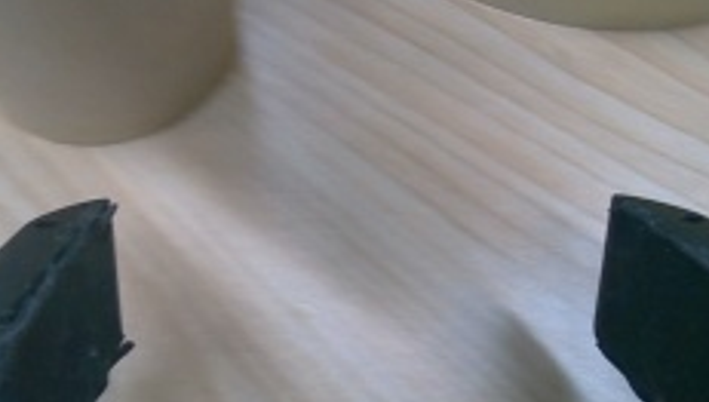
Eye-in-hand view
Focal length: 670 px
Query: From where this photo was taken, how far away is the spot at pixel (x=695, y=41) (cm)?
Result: approx. 14.9 centimetres
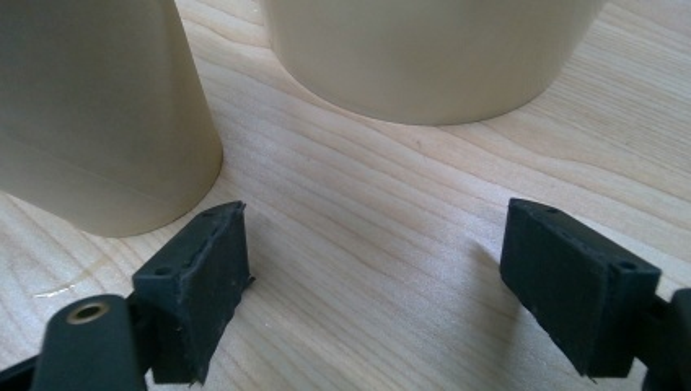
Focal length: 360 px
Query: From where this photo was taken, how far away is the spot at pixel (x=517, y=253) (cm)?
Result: approx. 8.3 centimetres
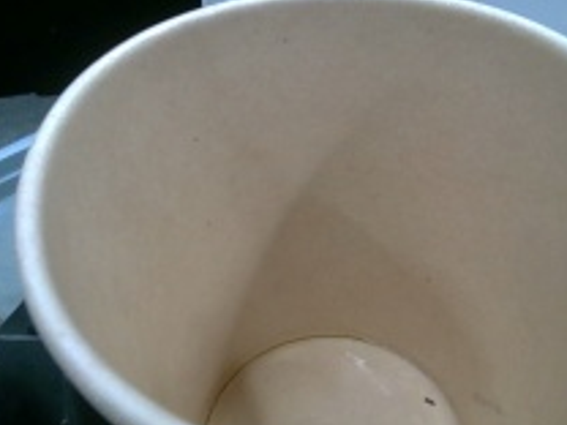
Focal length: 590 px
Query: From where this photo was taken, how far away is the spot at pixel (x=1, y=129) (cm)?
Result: approx. 131.2 centimetres
